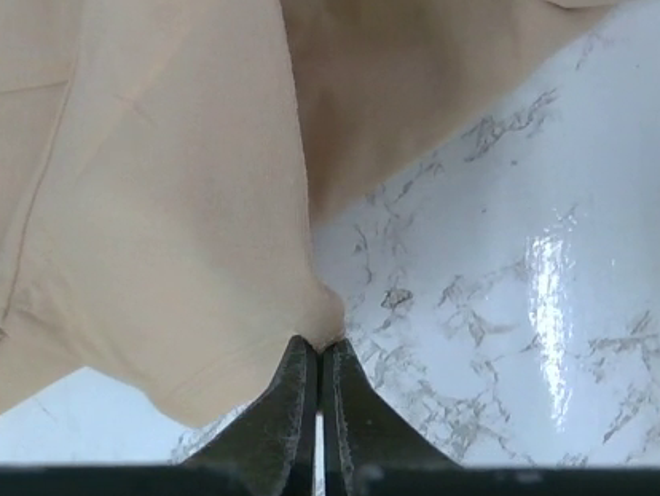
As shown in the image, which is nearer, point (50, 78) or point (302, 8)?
point (302, 8)

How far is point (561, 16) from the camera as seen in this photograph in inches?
8.14

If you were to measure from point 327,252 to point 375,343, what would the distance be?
0.140 feet

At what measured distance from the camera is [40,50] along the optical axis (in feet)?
0.90

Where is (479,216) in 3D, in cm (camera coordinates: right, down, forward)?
(5.8, -1.2, 24.2)

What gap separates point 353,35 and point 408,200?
66 mm

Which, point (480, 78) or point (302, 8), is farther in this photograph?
point (302, 8)

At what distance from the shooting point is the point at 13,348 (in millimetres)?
292

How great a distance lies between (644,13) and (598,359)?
127mm

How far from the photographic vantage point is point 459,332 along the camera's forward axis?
250mm

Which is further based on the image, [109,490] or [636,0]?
[636,0]

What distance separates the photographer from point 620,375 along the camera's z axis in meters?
0.24

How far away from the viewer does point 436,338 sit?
0.25 metres

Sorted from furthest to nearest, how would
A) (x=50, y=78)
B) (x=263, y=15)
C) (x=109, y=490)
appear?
1. (x=50, y=78)
2. (x=263, y=15)
3. (x=109, y=490)

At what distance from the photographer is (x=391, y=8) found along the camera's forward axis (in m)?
0.23

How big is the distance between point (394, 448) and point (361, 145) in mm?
172

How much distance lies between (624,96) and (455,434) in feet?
0.48

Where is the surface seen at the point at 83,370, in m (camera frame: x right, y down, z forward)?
(-0.117, 0.058, 0.293)

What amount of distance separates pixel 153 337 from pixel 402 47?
146mm

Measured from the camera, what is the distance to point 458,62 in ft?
0.73

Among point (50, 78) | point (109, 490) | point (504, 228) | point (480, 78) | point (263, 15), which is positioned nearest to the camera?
point (109, 490)

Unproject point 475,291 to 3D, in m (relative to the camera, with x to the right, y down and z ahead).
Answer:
(0.058, 0.017, 0.246)

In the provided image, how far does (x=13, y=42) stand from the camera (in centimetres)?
27.6
